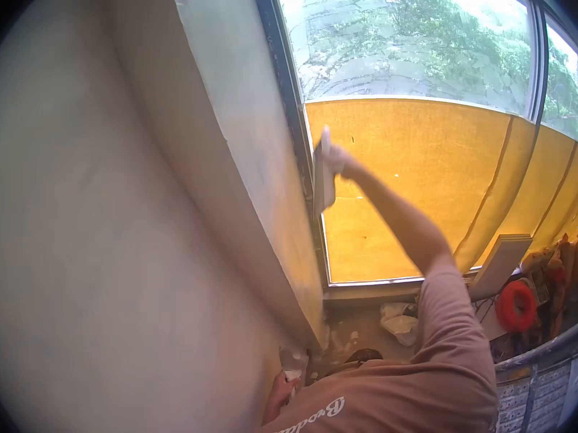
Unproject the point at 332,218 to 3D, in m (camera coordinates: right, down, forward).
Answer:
(0.207, 0.011, 1.037)

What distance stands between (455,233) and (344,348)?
1.085m

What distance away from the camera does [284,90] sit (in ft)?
1.971

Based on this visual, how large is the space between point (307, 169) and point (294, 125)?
0.586 feet

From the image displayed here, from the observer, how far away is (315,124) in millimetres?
701

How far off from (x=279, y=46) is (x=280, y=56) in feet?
0.101

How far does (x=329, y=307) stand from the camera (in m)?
1.556

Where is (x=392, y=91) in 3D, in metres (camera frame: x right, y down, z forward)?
(0.333, -0.406, 0.577)

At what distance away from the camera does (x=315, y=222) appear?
1.046 m

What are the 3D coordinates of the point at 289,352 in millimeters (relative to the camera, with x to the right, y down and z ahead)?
(0, 456, 642)

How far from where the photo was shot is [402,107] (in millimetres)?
608

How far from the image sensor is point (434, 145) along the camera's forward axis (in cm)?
67.1

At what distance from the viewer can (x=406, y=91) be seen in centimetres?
56.1

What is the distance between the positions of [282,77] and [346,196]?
0.571m

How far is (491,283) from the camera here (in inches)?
42.18

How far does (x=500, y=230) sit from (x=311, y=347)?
4.540 ft

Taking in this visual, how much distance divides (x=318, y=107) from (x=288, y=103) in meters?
0.103

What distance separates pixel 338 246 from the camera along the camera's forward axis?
118.7 cm
